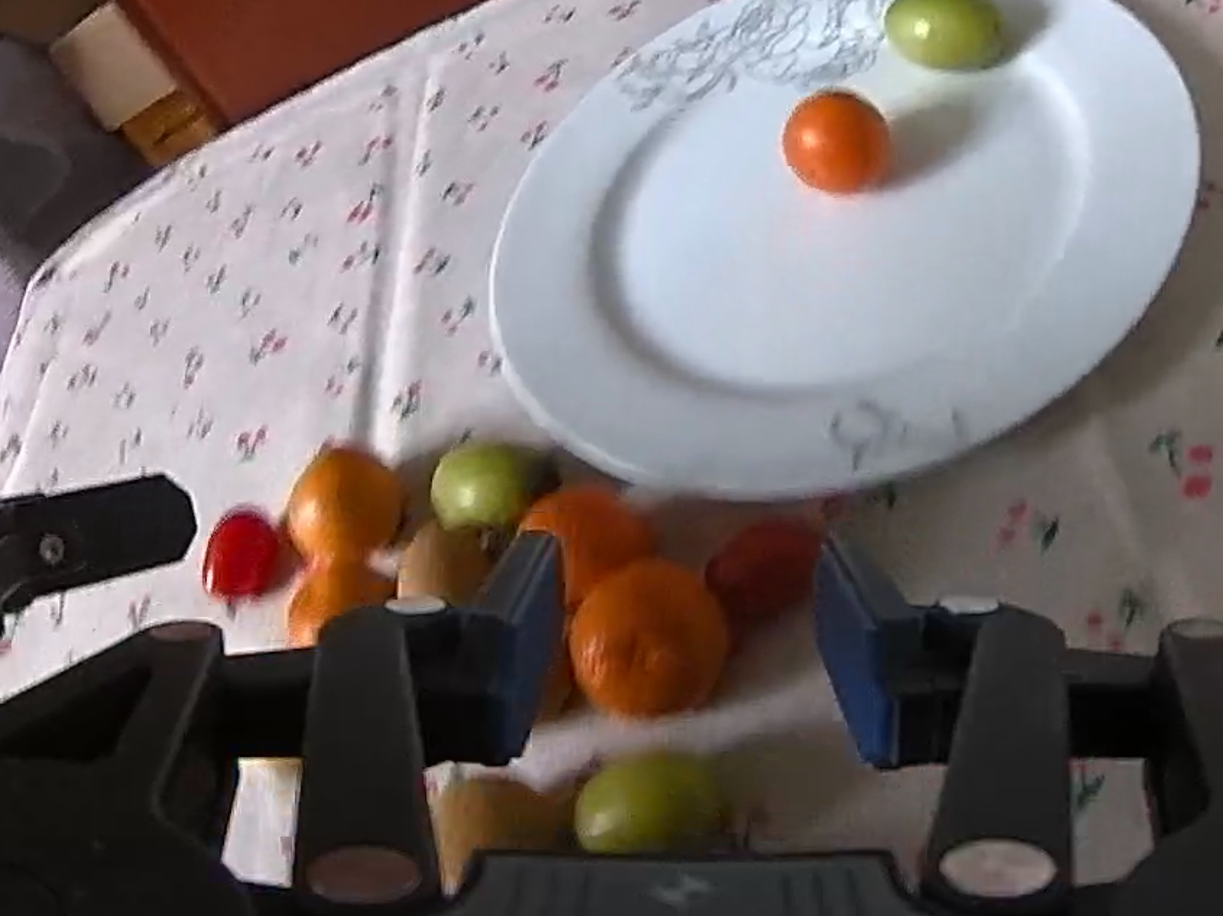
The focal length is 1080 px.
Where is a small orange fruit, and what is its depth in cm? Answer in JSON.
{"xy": [834, 142], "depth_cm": 29.3}
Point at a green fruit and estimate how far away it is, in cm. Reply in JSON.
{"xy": [940, 28], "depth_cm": 30.2}
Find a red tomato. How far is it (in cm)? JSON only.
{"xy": [239, 552], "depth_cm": 29.4}
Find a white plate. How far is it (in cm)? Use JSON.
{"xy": [694, 302], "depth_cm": 29.8}
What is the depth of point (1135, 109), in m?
0.269
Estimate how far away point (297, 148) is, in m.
0.461
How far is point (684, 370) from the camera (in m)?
0.281
